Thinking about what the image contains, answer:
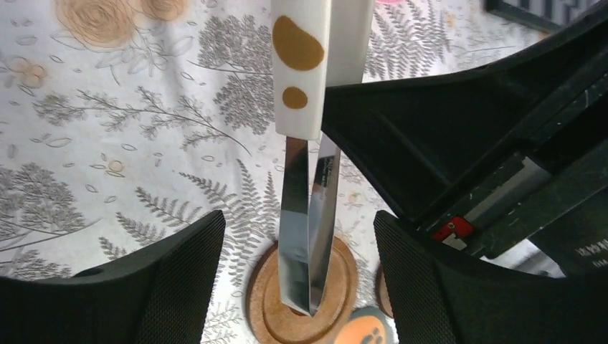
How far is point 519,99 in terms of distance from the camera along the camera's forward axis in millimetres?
104

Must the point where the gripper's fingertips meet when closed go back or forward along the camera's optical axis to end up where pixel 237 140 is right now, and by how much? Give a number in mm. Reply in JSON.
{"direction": "forward", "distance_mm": 88}

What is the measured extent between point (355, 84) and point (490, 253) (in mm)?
87

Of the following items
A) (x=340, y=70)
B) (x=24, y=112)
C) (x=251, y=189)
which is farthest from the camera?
(x=251, y=189)

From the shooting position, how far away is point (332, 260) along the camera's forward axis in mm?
278

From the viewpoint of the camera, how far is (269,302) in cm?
24.6

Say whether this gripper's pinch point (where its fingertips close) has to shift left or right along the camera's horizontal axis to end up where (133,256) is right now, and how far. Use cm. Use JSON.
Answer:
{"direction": "left", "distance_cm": 4.9}

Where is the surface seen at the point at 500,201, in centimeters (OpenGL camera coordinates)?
(6.6, -0.9, -10.3)

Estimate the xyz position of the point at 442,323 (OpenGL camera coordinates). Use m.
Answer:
(0.032, -0.035, -0.072)

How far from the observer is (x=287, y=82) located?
0.384 feet

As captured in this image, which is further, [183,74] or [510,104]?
[183,74]

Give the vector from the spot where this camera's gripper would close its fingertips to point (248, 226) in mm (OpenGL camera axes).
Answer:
(-43, -22, -96)

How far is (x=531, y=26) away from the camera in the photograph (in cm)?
44.2

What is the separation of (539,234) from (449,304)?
69 mm

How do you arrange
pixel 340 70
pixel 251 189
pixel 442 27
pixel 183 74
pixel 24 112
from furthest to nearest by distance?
pixel 442 27 → pixel 251 189 → pixel 183 74 → pixel 24 112 → pixel 340 70

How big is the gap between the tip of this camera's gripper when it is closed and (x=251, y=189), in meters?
0.104

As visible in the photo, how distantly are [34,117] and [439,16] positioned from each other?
0.391m

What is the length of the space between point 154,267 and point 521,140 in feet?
0.386

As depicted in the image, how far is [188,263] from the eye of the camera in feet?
0.313

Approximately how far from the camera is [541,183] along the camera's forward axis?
0.096 m

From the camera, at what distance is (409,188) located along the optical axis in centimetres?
13.3

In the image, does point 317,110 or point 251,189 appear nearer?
point 317,110

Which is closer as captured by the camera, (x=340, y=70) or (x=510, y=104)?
(x=510, y=104)

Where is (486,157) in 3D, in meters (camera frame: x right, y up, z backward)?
(0.064, 0.006, -0.108)

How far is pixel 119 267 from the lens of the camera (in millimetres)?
79

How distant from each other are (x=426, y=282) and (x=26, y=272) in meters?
0.216

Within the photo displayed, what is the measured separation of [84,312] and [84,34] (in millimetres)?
195
